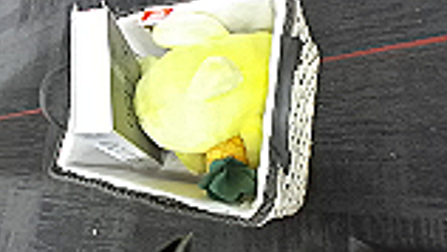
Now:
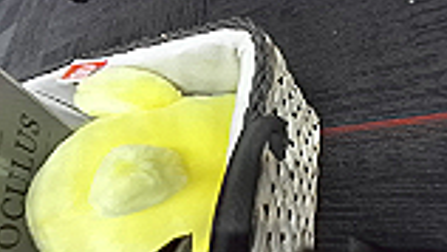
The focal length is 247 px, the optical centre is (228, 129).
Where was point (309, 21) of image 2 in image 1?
out of view
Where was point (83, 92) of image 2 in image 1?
[163, 29]
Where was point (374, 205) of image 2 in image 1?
[351, 105]
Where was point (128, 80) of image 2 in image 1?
[194, 21]
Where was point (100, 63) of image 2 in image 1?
[168, 9]
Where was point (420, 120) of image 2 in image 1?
[385, 49]
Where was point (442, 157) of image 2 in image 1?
[396, 72]
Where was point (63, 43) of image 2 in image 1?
out of view
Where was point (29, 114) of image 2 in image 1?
[124, 46]
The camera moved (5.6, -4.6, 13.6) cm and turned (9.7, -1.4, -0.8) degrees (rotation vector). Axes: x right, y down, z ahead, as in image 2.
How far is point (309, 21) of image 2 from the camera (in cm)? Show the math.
In image 1: out of view, so can't triangulate
Depth by eye ≈ 35.2 cm
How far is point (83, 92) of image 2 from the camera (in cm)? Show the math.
In image 1: (163, 29)
Lens distortion: small
With the camera's turn undone = (163, 29) rotated by (-9.7, 1.4, 0.8) degrees = (174, 75)
Shift in x = 174 − 83 = 91 px
Pixels from centre = 174 − 228 = -54 px
Depth = (focal length × move right − pixels from centre × move ahead) ÷ shift = (247 × 5.6 − (-54) × 13.6) ÷ 91 = (1383.2 − (-734.4)) ÷ 91 = 2117.6 ÷ 91 = 23.3 cm
